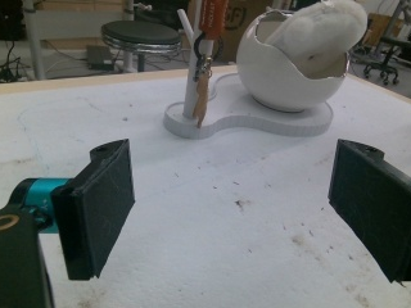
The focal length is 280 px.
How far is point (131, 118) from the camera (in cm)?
30.4
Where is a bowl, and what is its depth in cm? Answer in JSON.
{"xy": [284, 72], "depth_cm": 30.3}
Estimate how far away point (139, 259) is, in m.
0.169
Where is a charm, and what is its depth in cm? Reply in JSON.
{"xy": [200, 96], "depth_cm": 28.5}
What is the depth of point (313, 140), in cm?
33.6
